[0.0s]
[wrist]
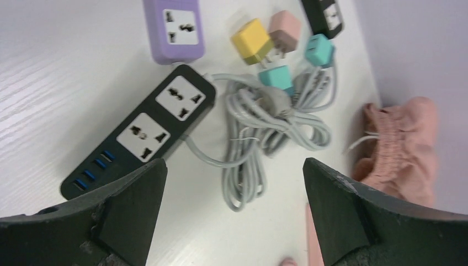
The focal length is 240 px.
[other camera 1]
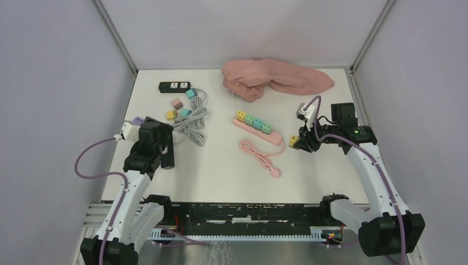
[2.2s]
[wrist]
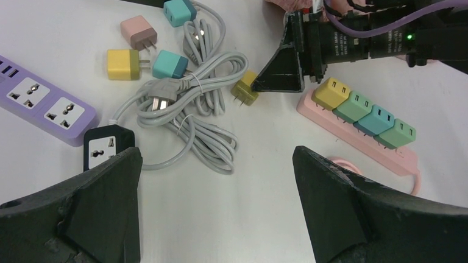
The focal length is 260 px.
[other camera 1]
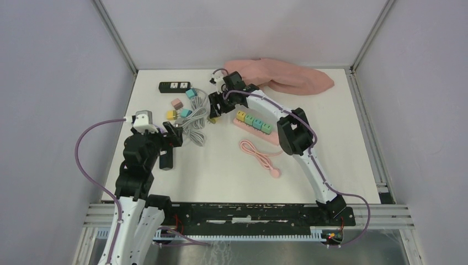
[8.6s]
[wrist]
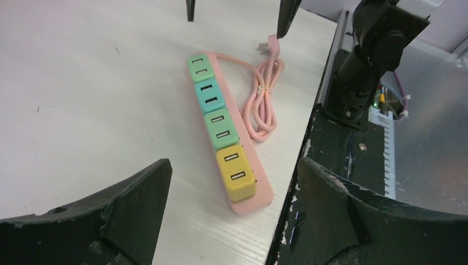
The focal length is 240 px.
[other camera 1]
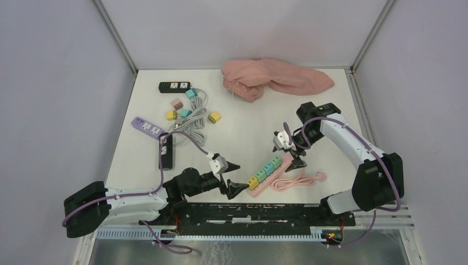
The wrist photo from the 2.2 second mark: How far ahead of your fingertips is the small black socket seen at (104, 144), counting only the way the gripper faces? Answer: Along the gripper's pointing direction, the small black socket seen at (104, 144) lies ahead of the fingertips by 0.087 meters.
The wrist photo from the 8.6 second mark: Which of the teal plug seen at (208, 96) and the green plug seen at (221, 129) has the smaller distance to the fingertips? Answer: Of the teal plug seen at (208, 96) and the green plug seen at (221, 129), the one with less distance to the fingertips is the green plug.
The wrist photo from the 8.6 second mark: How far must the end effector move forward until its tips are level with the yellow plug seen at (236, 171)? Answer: The forward offset of the yellow plug seen at (236, 171) from the gripper's fingertips along the approach axis is 0.023 meters.
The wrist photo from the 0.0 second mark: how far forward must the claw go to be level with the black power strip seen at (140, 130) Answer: Ignoring sideways offset, the black power strip seen at (140, 130) is ahead of the fingertips along the approach axis by 0.057 meters.
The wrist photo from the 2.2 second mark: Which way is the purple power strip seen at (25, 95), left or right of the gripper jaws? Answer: In the photo, the purple power strip seen at (25, 95) is found to the left of the gripper.
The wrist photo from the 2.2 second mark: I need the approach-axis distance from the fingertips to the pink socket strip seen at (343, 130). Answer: For the fingertips to be even with the pink socket strip seen at (343, 130), the arm must advance 0.183 meters.
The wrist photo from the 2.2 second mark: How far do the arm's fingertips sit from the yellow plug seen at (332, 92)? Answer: From the fingertips, the distance to the yellow plug seen at (332, 92) comes to 0.321 meters.
